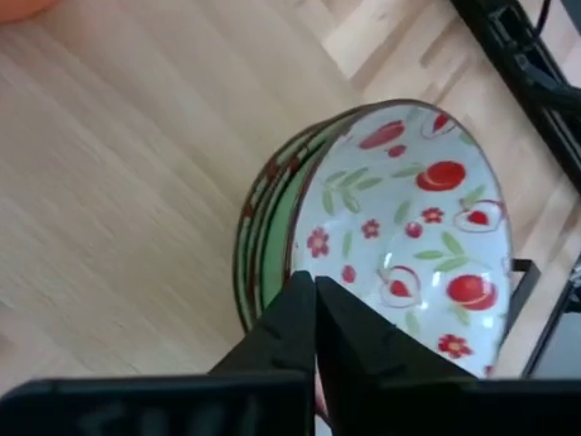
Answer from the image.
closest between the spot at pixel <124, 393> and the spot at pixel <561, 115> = The spot at pixel <124, 393>
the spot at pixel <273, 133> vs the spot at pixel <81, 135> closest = The spot at pixel <81, 135>
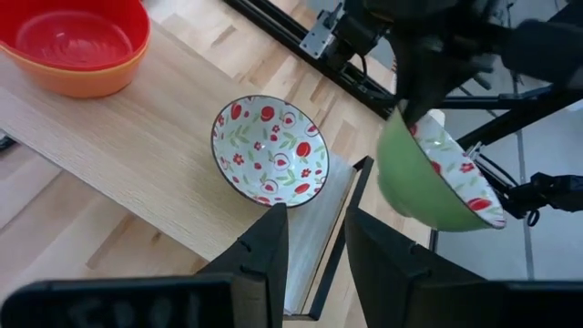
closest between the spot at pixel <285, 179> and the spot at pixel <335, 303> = The spot at pixel <285, 179>
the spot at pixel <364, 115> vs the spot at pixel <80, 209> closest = The spot at pixel <80, 209>
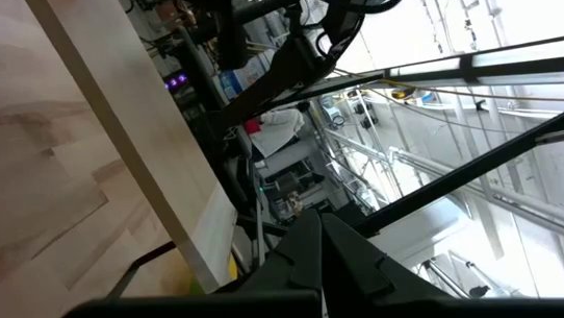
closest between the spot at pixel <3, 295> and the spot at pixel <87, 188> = The spot at pixel <3, 295>
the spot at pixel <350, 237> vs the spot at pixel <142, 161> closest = The spot at pixel <350, 237>
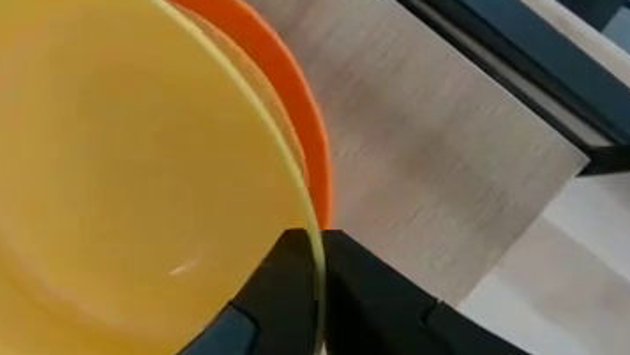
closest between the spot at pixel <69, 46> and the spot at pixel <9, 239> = The spot at pixel <69, 46>
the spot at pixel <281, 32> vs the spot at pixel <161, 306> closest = The spot at pixel <161, 306>
